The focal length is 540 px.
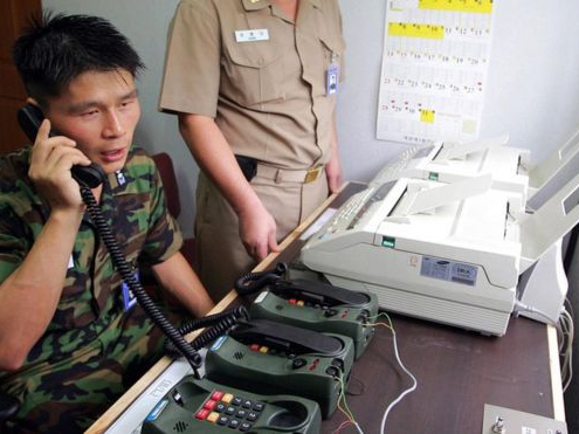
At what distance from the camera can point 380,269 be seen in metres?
1.12

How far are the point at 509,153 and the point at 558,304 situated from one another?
0.67m

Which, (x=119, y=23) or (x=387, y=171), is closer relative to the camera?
(x=387, y=171)

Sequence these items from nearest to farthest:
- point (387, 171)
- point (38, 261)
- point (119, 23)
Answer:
1. point (38, 261)
2. point (387, 171)
3. point (119, 23)

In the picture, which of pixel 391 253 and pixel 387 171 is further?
pixel 387 171

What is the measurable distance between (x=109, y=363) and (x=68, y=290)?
0.61ft

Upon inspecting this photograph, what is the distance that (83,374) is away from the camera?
3.65 feet

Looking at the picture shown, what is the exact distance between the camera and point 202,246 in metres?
1.73

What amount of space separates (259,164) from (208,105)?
0.25 metres

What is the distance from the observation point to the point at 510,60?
1.78 m

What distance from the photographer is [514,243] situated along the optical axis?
1062 mm

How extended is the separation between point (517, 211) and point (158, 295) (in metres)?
0.99

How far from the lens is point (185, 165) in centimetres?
235

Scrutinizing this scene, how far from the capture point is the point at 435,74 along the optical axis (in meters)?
1.87

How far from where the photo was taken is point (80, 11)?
7.62ft

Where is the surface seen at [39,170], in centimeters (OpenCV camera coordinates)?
(-44, -8, 92)

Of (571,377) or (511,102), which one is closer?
(571,377)

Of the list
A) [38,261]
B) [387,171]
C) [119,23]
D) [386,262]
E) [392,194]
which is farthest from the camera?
[119,23]

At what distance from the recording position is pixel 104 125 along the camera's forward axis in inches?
40.1

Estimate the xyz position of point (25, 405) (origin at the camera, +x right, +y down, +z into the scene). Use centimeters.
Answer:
(-53, 38, 105)

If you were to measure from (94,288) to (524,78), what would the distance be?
1.48m

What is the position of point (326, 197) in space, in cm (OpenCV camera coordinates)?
(13, -7, 191)

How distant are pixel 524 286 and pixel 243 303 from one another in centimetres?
60
